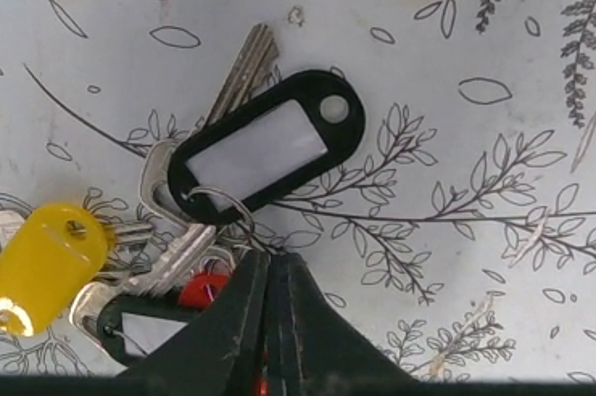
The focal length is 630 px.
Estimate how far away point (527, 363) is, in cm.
14.8
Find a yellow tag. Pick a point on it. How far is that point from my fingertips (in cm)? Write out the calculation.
Where the fingertips would meet: at (264, 268), depth ≈ 14.9 cm
Yellow tag: at (60, 247), depth ≈ 15.7 cm
Forward = object depth − fingertip depth = 15.7 − 14.9 = 0.8 cm
Right of the fingertips ≈ -5.2 cm
Down from the fingertips ≈ -0.4 cm
Distance = √(forward² + right² + down²) = √(0.8² + (-5.2)² + (-0.4)²) = 5.3 cm
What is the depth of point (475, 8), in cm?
12.3
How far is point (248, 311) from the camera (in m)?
0.10
